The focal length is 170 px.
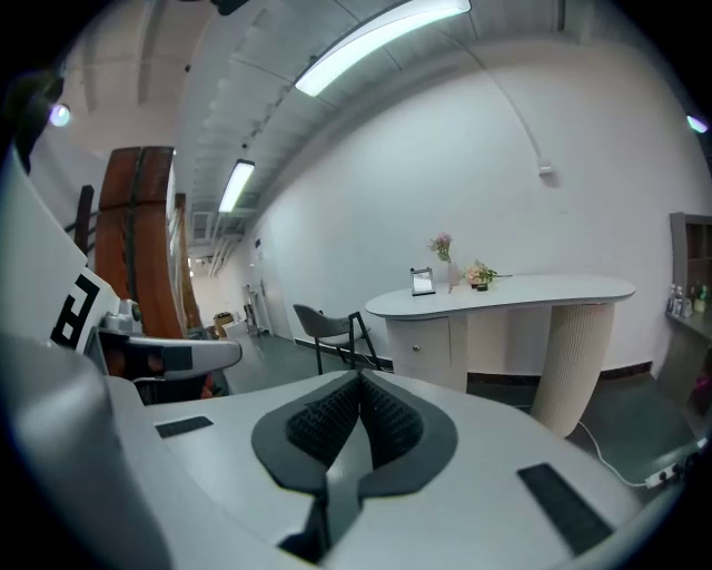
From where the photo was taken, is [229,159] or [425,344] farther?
[229,159]

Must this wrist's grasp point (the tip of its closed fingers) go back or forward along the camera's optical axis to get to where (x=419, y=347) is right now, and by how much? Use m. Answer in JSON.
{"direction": "forward", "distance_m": 0.548}

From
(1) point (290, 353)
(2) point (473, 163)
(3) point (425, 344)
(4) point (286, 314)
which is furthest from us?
(4) point (286, 314)

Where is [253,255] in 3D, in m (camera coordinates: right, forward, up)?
(-2.412, 3.372, 0.674)

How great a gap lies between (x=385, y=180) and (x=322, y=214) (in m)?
0.797

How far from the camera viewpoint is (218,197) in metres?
2.346

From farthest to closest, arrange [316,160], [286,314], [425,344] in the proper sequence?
[286,314], [316,160], [425,344]

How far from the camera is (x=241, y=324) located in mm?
4163

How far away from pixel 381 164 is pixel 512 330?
4.990 feet

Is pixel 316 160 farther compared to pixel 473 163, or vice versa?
pixel 316 160

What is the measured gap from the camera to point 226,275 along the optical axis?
4.778m

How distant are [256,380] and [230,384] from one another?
15.13 inches

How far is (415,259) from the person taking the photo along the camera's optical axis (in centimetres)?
116.8

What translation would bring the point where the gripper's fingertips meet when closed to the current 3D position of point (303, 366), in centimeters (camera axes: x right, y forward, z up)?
(-69.3, 176.8, -93.5)

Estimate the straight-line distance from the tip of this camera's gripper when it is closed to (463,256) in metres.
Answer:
1.106

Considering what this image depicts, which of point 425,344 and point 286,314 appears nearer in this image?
point 425,344

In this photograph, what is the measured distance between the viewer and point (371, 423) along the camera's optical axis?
90 millimetres

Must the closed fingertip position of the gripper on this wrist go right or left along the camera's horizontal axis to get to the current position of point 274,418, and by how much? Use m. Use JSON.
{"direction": "left", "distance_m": 0.028}

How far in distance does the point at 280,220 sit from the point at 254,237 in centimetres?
138.2

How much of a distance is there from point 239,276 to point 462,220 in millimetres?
5550

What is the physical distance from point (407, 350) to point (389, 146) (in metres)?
1.447

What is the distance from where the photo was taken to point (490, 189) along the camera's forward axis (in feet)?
2.564

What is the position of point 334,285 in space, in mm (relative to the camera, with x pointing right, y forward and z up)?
(-278, 1755, 0)

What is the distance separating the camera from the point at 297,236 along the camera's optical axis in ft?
6.761

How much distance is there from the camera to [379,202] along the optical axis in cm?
126.0

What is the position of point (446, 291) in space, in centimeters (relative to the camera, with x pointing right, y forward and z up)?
(43.2, 79.3, -2.8)

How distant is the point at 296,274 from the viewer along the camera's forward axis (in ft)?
7.263
